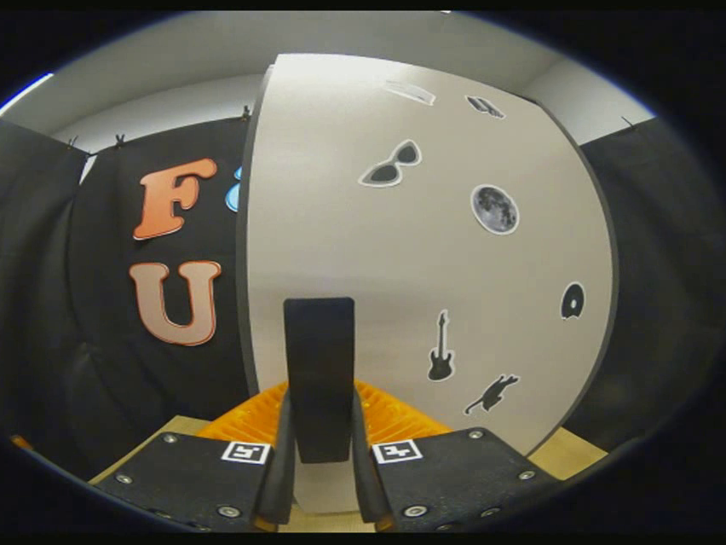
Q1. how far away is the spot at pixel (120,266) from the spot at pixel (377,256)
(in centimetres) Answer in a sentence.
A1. The spot at pixel (377,256) and the spot at pixel (120,266) are 84.2 cm apart.

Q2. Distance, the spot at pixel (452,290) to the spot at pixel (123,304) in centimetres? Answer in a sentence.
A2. In the real scene, the spot at pixel (452,290) and the spot at pixel (123,304) are separated by 87.0 cm, point to point.

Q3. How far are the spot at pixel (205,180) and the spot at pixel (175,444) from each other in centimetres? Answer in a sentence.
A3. The 3D distance between the spot at pixel (205,180) and the spot at pixel (175,444) comes to 87.5 cm.

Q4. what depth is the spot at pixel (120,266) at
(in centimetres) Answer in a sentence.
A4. The spot at pixel (120,266) appears at a camera distance of 57.9 cm.

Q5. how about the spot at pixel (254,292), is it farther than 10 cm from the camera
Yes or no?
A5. yes

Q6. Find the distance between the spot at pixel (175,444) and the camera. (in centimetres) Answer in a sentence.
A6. The depth at the spot at pixel (175,444) is 5.6 cm.

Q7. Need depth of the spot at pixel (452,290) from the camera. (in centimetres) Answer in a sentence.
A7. The distance from the camera to the spot at pixel (452,290) is 18.2 cm.

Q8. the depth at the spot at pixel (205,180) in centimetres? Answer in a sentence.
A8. The distance between the lens and the spot at pixel (205,180) is 70.7 cm.

